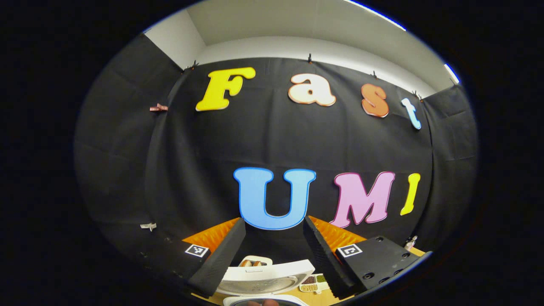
What is the depth value of the surface at <271, 202>?
approximately 51.5 centimetres
How far does the camera sit from the surface at <345, 160>?
approximately 53.2 centimetres
what depth is the surface at <311, 181> at
approximately 52.4 centimetres
What's the depth to the surface at <293, 251>?
approximately 45.8 centimetres
How much is the distance from the surface at <293, 251> to the surface at <173, 194>?
approximately 64.5 centimetres
Estimate the camera's range to the surface at <258, 117>.
approximately 58.7 centimetres
How far do you reckon the surface at <256, 174> is from the surface at <311, 181>?
approximately 22.5 centimetres
What is the depth value of the surface at <256, 174>?
approximately 54.0 centimetres
